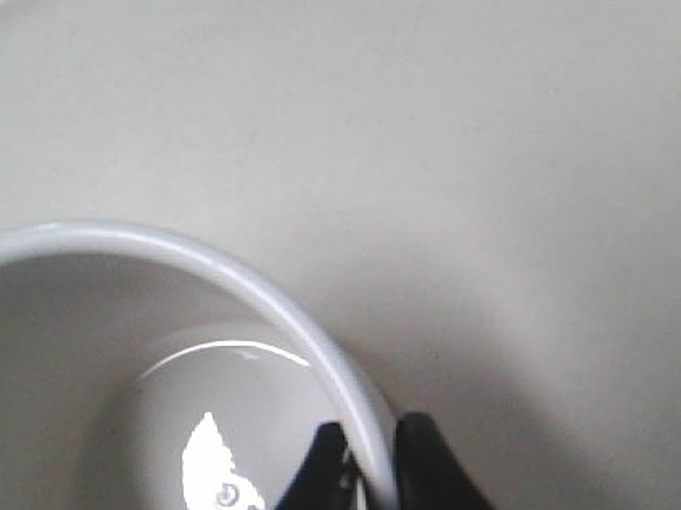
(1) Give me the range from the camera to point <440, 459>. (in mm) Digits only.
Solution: 98
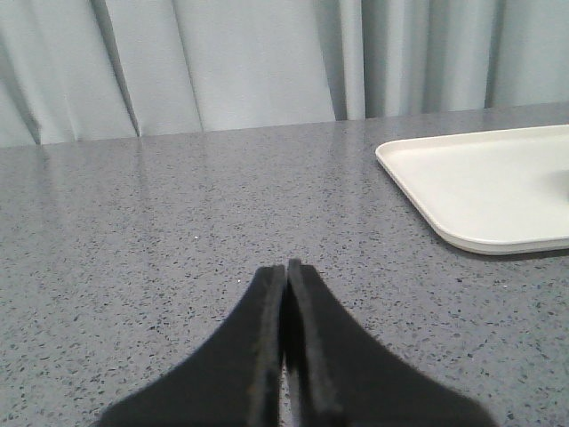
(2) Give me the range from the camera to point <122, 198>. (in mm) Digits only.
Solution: 401
